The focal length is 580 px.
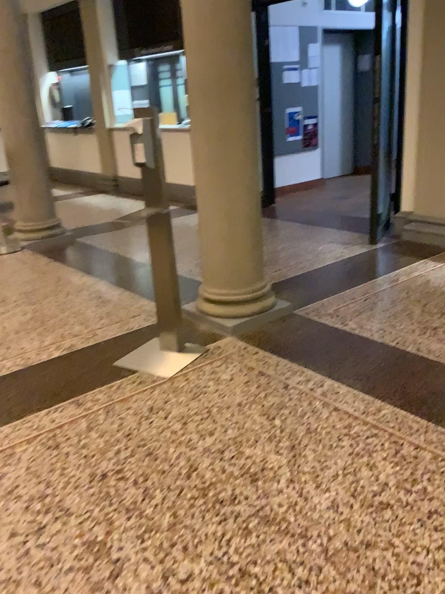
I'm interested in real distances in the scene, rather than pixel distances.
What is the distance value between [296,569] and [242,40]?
2628 millimetres

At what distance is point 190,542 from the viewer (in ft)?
6.27

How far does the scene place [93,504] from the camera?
2.13m

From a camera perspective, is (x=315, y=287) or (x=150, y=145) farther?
(x=315, y=287)

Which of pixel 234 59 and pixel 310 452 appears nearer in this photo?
pixel 310 452

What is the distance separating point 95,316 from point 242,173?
1431 millimetres

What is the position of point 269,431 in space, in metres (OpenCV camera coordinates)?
(0.20, 0.58, 2.51)

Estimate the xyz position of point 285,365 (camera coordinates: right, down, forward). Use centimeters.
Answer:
(34, 37, 309)

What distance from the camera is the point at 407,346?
3172mm

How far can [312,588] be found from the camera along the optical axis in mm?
1705

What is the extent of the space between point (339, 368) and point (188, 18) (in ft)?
6.76

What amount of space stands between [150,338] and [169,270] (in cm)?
46

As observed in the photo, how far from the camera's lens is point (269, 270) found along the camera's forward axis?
4.48 meters

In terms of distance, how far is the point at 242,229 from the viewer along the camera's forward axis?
11.4 feet

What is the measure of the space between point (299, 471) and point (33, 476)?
1053 mm

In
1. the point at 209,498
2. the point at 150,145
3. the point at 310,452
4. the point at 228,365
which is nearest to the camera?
the point at 209,498

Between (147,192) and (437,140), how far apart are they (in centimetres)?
290

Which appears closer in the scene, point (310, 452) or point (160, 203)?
point (310, 452)

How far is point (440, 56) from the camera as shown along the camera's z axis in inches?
182

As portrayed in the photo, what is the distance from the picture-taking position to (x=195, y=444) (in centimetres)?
245

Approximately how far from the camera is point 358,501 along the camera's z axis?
6.72ft

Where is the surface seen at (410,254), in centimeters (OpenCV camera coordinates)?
(153, -35, 469)

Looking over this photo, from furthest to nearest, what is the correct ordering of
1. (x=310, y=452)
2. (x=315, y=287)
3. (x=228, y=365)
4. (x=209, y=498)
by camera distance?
(x=315, y=287), (x=228, y=365), (x=310, y=452), (x=209, y=498)
